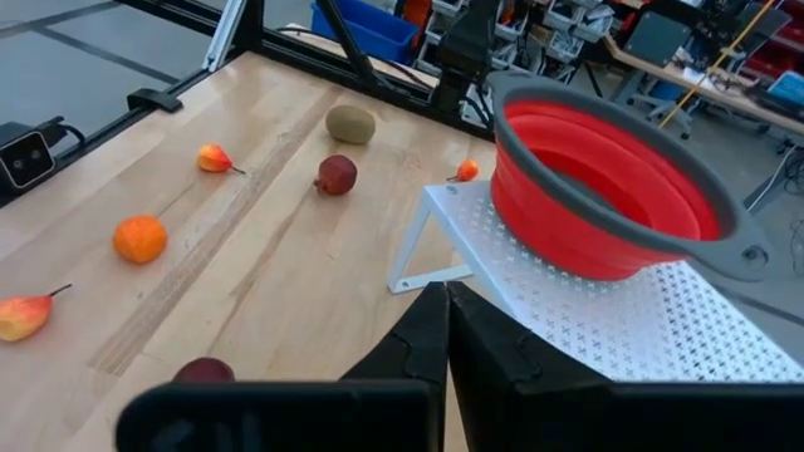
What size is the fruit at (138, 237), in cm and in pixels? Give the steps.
Real size ≈ 4.1 cm
Edges: (122, 221), (157, 255)
Apparent size = √((157 − 122)² + (255 − 221)²) = 49 px
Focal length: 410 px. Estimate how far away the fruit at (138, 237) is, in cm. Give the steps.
Depth = focal length × real size / apparent size = 410 × 4.1 / 49 = 34.3 cm
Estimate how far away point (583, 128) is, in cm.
37.8
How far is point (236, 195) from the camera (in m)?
0.457
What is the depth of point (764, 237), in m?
0.266
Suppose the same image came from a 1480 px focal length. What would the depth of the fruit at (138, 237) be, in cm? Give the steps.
Depth = focal length × real size / apparent size = 1480 × 4.1 / 49 = 123.8 cm
